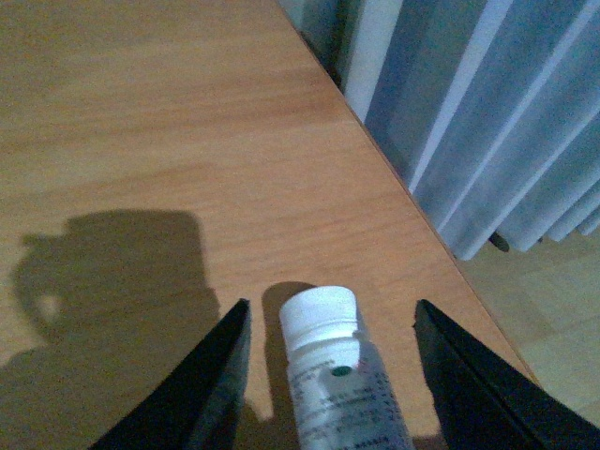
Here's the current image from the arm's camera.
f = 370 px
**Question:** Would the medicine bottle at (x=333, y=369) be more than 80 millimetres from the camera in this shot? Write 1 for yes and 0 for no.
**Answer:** 1

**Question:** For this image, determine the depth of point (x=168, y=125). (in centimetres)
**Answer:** 20.6

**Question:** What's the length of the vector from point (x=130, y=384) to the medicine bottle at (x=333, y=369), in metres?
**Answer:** 0.071

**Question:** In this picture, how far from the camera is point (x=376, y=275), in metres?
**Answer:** 0.160

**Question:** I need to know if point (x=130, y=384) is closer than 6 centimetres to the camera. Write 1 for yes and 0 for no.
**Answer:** 0

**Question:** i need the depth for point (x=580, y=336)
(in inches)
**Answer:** 29.3

